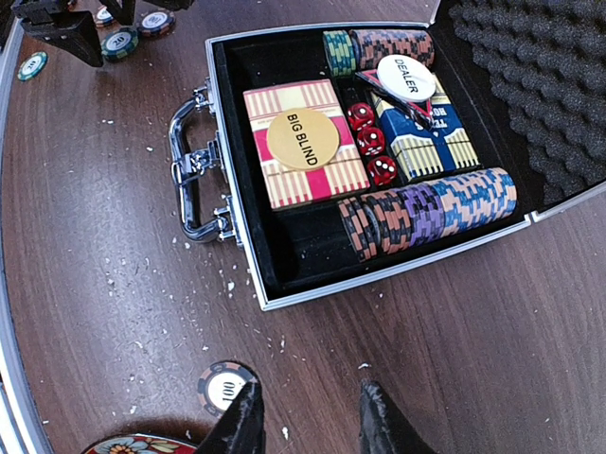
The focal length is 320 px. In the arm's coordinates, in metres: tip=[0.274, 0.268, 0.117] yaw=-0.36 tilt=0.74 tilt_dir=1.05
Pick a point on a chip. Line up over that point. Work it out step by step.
Chip: at (223, 378)
Spot straight below the gripper: (289, 361)
Gap right in the picture ≈ -0.043 m
Gap up in the picture ≈ -0.012 m
Picture right, in the arm's axes = (cos(yaw), sin(yaw)) = (cos(-0.36), sin(-0.36)) = (0.936, -0.352)
Picture up, in the arm's axes = (-sin(yaw), cos(yaw)) = (0.352, 0.936)
Move = gap right × picture right + gap up × picture up = -0.043 × (0.936, -0.352) + (-0.012) × (0.352, 0.936) = (-0.044, 0.004) m
Target = tip + move = (0.274, 0.268) + (-0.044, 0.004) = (0.230, 0.272) m
Length of the move = √((-0.044)² + 0.004²) = 0.044 m
Lined up to begin with (within 0.02 m)? 0.044 ≥ 0.02, so no
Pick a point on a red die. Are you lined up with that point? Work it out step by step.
Red die: at (361, 115)
Spot straight below the gripper: (289, 361)
Gap right in the picture ≈ 0.050 m
Gap up in the picture ≈ 0.167 m
Picture right, in the arm's axes = (cos(yaw), sin(yaw)) = (cos(-0.36), sin(-0.36)) = (0.936, -0.352)
Picture up, in the arm's axes = (-sin(yaw), cos(yaw)) = (0.352, 0.936)
Move = gap right × picture right + gap up × picture up = 0.050 × (0.936, -0.352) + 0.167 × (0.352, 0.936) = (0.106, 0.139) m
Target = tip + move = (0.274, 0.268) + (0.106, 0.139) = (0.380, 0.407) m
Length of the move = √(0.106² + 0.139²) = 0.175 m
Lined up (within 0.02 m)? 0.175 ≥ 0.02, so no
